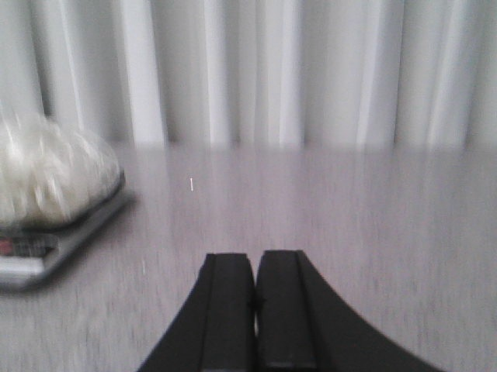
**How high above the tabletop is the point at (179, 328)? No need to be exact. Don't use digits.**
One hundred thirty-two millimetres

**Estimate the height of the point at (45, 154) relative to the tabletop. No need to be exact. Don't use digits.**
Ninety-four millimetres

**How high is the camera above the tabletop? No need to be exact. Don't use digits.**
One hundred eighty-four millimetres

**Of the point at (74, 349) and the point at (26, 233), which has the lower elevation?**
The point at (74, 349)

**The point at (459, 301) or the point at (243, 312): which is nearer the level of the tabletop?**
The point at (459, 301)

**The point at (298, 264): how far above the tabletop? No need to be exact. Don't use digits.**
One hundred twenty-nine millimetres

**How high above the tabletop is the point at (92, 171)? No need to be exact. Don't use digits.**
Sixty-six millimetres

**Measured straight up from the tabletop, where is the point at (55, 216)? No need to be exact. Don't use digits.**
Forty-one millimetres

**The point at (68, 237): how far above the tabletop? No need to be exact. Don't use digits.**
Twenty-two millimetres

